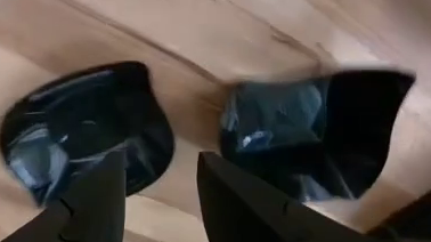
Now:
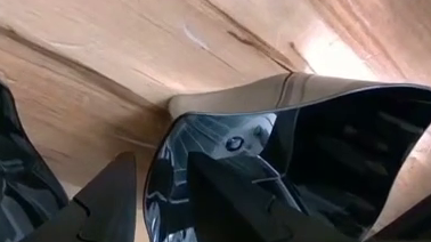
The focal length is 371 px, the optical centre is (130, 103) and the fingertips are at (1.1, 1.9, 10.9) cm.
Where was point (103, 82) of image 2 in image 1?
[194, 68]
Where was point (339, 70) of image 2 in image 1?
[355, 58]
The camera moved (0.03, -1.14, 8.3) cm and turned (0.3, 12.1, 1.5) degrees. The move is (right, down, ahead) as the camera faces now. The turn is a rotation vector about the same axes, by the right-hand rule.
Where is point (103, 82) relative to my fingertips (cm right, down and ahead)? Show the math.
Same point in image 1: (194, 68)
Lens distortion: small
Corrected for the turn = (194, 68) rotated by (-0.3, -12.1, -1.5) degrees = (114, 70)
Parallax in y = 70 - 82 = -12 px
Pixels from centre = 70 - 103 = -33 px
Depth = (focal length · move down - pixels from centre · move ahead) / parallax = (371 · (-1.14) - (-33) · 8.3) / (-12) = (-422.94 - (-273.9)) / (-12) = -149.04 / (-12) = 12.4 cm
Right of the camera = (x - centre x) · depth / focal length = (103 - 130) · 12.4 / 371 = -0.9 cm
Down from the camera = (y - centre y) · depth / focal length = (82 - 103) · 12.4 / 371 = -0.7 cm
Offset = (right, down, depth) - fingertips = (-0.9, -0.7, 12.4) - (1.1, 1.9, 10.9) = (-2.0, -2.6, 1.5) cm
If I closed now, would that point be between the fingertips? no
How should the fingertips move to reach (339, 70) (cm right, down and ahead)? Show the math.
Same point in image 1: (355, 58)
Lens distortion: small
Corrected for the turn = (355, 58) rotated by (-0.3, -12.1, -1.5) degrees = (258, 60)
Parallax in x = 258 - 339 = -81 px
Pixels from centre = 258 - 130 = 128 px
Depth = (focal length · move right - pixels from centre · move ahead) / parallax = (371 · 0.03 - 128 · 8.3) / (-81) = (11.13 - 1062.4) / (-81) = -1051.27 / (-81) = 13.0 cm
Right of the camera = (x - centre x) · depth / focal length = (339 - 130) · 13.0 / 371 = 7.3 cm
Down from the camera = (y - centre y) · depth / focal length = (70 - 103) · 13.0 / 371 = -1.2 cm
Offset = (right, down, depth) - fingertips = (7.3, -1.2, 13.0) - (1.1, 1.9, 10.9) = (6.2, -3.1, 2.1) cm
If I closed now, would that point be between the fingertips? no
